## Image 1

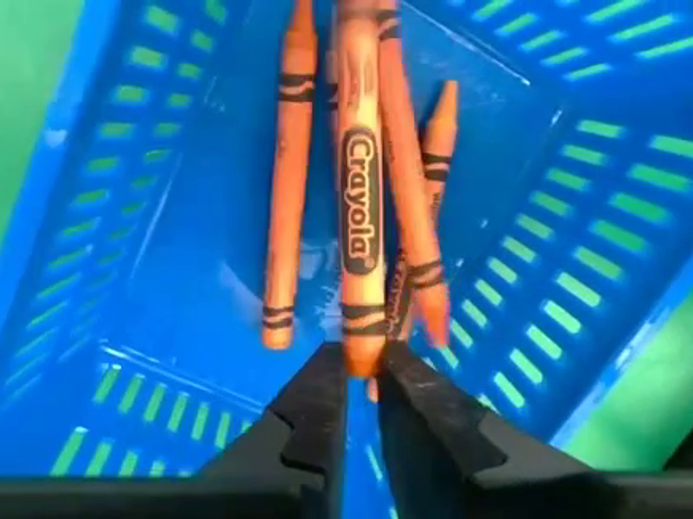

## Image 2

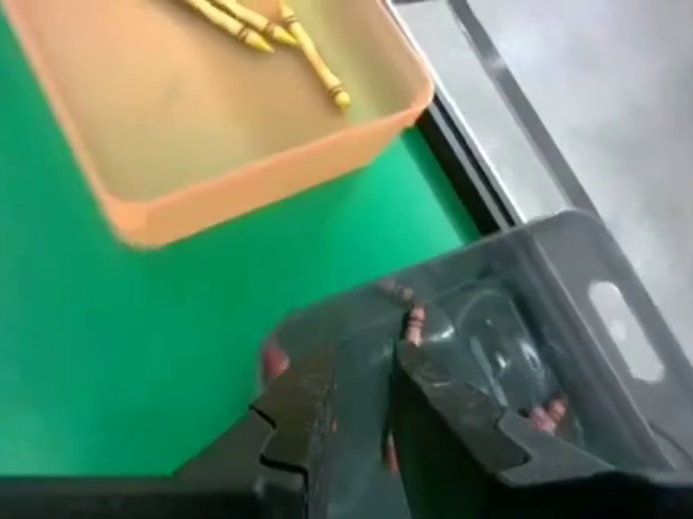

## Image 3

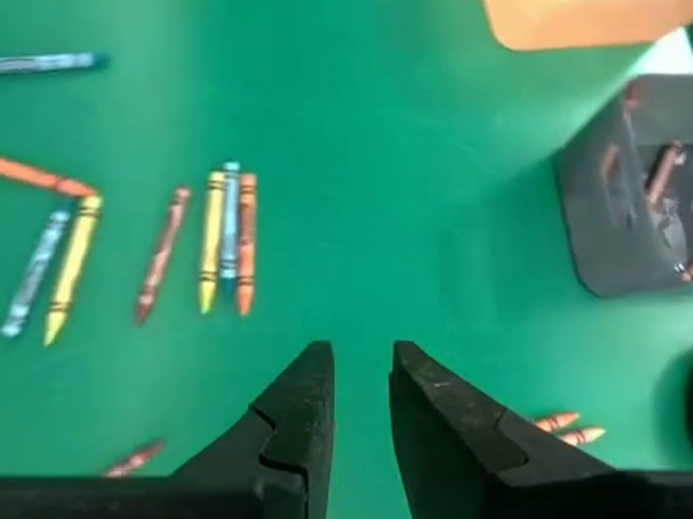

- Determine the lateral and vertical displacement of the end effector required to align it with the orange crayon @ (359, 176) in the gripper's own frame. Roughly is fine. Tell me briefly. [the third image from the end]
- Roughly 0 cm to the left and 4 cm up.
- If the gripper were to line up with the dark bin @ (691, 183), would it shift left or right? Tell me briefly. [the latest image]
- Right for the dark bin @ (691, 183).
